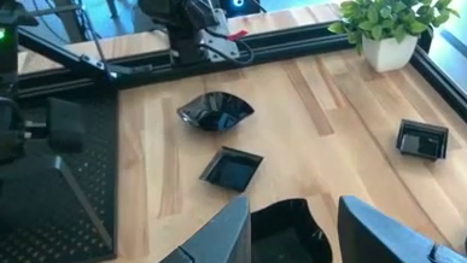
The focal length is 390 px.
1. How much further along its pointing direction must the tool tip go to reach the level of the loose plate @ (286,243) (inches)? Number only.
10.6
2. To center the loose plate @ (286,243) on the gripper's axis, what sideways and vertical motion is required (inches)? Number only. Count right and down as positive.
(0.4, 7.5)
